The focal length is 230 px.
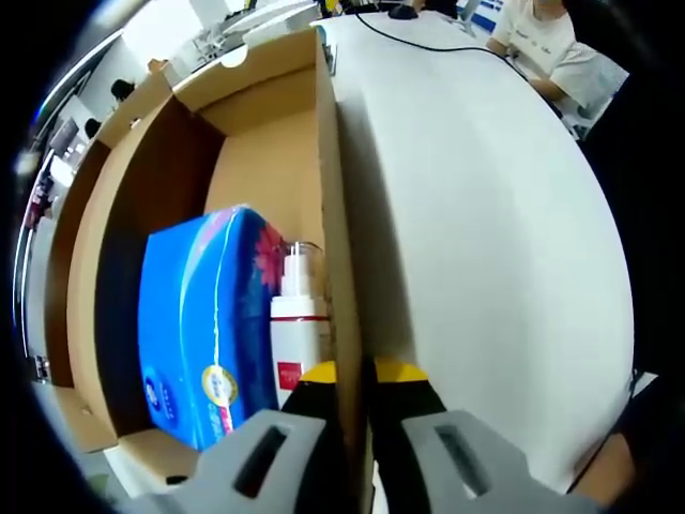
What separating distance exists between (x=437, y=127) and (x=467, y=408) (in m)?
0.223

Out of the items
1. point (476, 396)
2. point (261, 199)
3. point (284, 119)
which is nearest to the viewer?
point (476, 396)

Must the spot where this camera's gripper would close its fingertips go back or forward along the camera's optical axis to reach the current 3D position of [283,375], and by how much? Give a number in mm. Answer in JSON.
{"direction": "back", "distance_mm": 25}

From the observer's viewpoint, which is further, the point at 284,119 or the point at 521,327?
the point at 284,119

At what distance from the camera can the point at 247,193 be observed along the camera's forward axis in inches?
6.80

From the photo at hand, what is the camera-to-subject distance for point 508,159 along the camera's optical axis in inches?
6.04

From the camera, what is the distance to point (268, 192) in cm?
17.0

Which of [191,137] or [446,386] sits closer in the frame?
[446,386]

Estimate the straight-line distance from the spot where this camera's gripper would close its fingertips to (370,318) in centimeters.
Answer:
2.1

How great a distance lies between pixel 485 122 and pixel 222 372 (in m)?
0.282

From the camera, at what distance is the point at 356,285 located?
14.0cm

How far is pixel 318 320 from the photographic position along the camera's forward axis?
10.8 centimetres

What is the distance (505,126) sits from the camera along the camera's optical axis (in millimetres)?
165

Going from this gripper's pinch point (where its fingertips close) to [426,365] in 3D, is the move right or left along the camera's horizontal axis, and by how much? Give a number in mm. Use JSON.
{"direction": "right", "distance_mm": 47}

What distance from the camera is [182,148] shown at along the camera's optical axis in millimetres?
155

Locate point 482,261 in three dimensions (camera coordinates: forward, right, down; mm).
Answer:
(134, 86, 2)

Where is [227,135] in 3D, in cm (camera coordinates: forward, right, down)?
(20.2, -14.6, -14.3)

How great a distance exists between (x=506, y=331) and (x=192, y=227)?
202mm

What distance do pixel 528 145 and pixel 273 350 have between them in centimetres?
27.8

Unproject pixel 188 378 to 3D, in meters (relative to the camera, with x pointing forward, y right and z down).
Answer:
(0.076, -0.080, 0.058)

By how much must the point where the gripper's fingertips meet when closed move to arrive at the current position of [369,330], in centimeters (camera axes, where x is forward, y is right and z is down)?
(0.7, 1.2, -0.8)

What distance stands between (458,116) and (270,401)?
0.887 feet

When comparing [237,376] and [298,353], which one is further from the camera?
[298,353]

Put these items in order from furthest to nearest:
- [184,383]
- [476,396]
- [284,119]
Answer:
[284,119]
[476,396]
[184,383]

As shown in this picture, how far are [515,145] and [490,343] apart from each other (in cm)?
18.3

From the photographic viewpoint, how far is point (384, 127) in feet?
0.573

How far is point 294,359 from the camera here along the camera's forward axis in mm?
101
